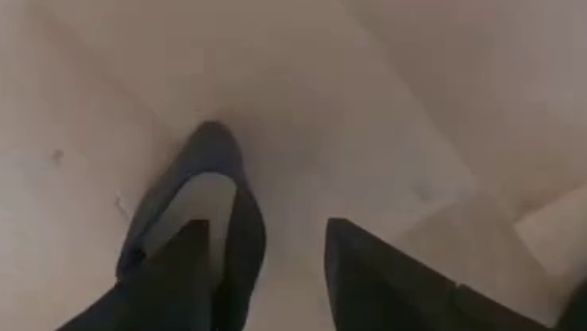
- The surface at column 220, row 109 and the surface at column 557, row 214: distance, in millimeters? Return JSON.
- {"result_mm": 85}
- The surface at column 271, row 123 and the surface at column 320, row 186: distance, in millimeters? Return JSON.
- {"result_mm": 21}
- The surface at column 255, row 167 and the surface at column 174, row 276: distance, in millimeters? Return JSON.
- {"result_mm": 54}
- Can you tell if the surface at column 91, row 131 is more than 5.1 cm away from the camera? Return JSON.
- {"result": true}
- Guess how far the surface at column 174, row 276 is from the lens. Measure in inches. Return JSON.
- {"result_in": 2.8}
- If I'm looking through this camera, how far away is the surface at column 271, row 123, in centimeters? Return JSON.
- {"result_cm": 11.7}
